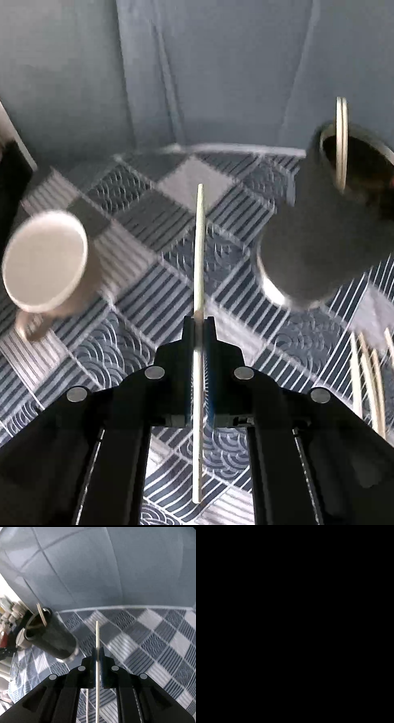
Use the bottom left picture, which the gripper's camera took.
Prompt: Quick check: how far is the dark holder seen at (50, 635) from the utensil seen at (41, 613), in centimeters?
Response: About 5.8 centimeters.

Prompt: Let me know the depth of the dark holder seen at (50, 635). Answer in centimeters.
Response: About 20.6 centimeters.

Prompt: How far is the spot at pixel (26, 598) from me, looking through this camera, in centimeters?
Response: About 41.7 centimeters.

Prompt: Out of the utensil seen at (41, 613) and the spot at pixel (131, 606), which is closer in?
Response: The utensil seen at (41, 613).

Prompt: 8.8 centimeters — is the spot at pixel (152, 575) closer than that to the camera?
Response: No.

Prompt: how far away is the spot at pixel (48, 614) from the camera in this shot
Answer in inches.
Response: About 8.5 inches.

